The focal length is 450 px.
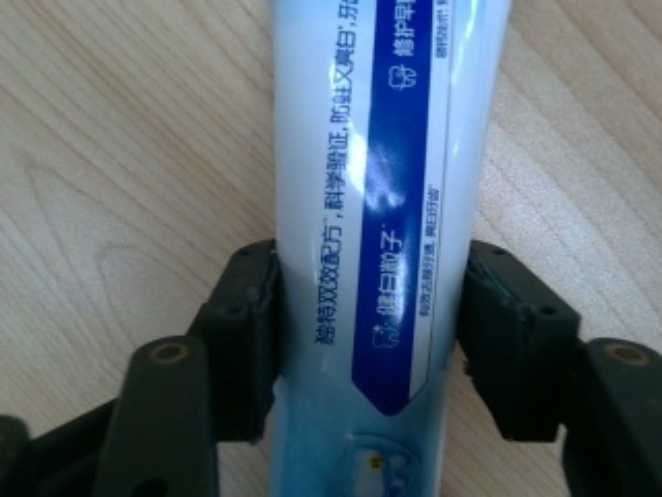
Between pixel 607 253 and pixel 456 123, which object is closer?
pixel 456 123

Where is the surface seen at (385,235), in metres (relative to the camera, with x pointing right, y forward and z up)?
(0.009, 0.075, 0.002)

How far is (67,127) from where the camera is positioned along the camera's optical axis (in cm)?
11.3

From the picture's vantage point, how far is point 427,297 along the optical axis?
0.253 ft

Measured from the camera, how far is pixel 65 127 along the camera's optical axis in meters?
0.114

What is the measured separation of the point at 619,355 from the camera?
2.61 inches

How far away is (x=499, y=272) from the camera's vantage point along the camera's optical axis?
0.262 feet

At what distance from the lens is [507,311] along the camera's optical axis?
7.1cm

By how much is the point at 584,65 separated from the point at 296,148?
0.250 ft

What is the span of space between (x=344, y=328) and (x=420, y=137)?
1.35 inches

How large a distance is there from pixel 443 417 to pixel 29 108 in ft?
0.402

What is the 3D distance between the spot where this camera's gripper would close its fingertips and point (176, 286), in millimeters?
48

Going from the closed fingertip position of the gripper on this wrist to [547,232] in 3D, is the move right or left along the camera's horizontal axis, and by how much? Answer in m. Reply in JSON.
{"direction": "right", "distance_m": 0.045}

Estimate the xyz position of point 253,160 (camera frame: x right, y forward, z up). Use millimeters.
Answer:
(-19, 112, 22)

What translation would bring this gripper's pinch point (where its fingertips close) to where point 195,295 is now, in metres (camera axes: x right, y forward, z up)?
(-0.043, 0.004, -0.006)

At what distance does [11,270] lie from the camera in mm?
118

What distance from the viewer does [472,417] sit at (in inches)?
4.59

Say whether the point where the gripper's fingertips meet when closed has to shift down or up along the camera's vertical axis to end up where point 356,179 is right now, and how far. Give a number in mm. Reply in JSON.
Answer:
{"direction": "up", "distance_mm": 18}

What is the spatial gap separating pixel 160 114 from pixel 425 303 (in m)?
0.081

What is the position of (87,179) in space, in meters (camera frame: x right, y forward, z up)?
(-0.063, 0.115, 0.018)

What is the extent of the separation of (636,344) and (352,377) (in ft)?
0.145

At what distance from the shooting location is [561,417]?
72mm

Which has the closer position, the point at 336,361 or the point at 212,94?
the point at 336,361

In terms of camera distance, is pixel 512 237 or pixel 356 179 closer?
pixel 356 179

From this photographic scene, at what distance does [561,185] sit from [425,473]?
74 mm
